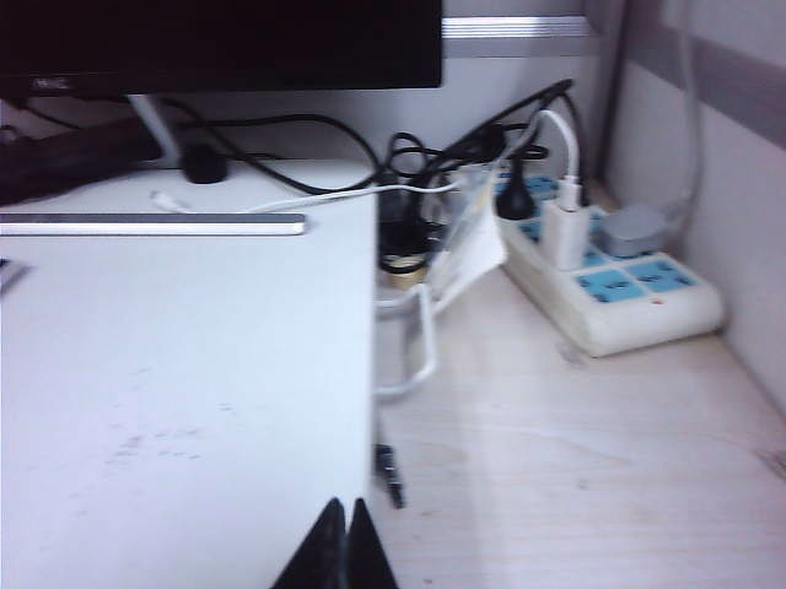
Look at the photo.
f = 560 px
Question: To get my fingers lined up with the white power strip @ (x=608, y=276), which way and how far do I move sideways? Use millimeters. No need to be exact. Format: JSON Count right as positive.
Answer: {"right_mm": 147}

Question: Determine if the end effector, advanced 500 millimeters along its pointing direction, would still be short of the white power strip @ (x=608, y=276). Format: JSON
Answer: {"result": false}

